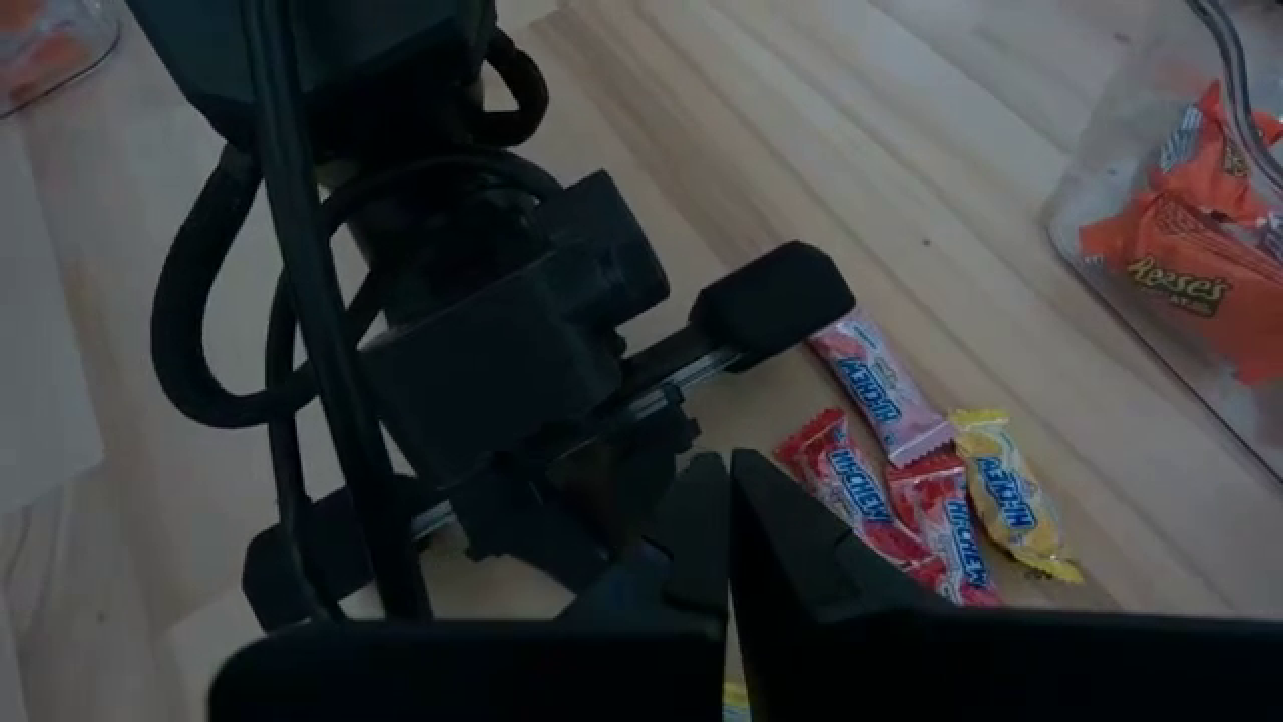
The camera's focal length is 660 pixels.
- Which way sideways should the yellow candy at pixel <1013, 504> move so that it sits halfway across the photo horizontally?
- left
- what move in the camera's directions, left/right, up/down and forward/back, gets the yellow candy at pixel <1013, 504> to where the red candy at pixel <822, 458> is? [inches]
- left: 2.1 in, up: 0.5 in, forward: 0.7 in
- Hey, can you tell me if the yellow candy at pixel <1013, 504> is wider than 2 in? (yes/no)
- no
